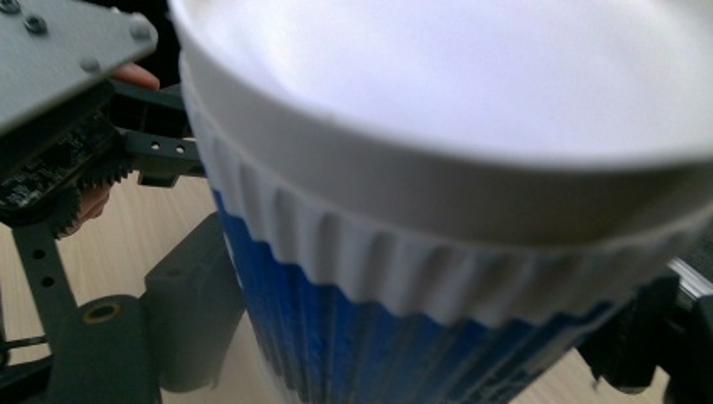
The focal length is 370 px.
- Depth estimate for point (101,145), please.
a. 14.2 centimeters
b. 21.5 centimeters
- a. 14.2 centimeters
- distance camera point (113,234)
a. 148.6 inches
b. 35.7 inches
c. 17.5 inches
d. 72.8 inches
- c. 17.5 inches
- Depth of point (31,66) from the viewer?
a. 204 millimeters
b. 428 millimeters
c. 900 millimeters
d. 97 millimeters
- d. 97 millimeters
